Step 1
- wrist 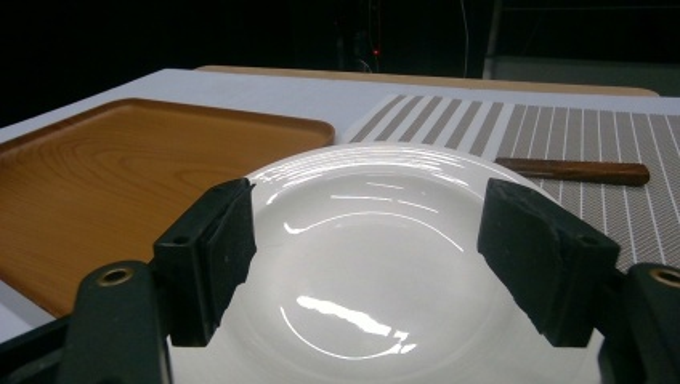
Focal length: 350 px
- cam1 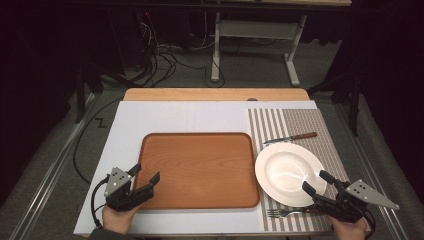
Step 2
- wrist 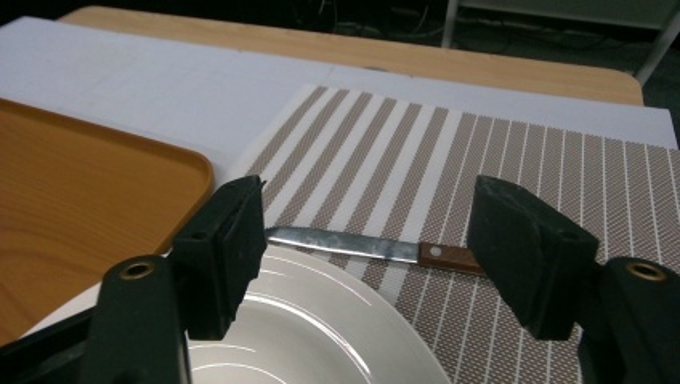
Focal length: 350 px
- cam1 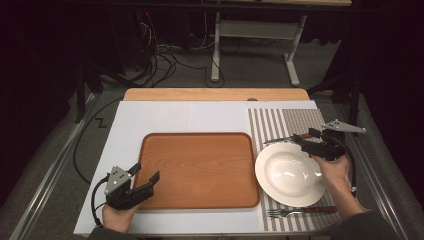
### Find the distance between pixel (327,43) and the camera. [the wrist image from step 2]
42.2 centimeters.

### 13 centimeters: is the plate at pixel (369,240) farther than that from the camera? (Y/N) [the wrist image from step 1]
Y.

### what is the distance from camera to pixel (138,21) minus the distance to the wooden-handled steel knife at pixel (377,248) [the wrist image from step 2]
28.1 centimeters.

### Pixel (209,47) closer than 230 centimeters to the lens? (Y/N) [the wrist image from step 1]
Y.

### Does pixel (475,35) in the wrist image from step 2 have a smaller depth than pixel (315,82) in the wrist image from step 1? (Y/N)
N.

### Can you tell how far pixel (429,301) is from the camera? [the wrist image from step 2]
18.8 centimeters.

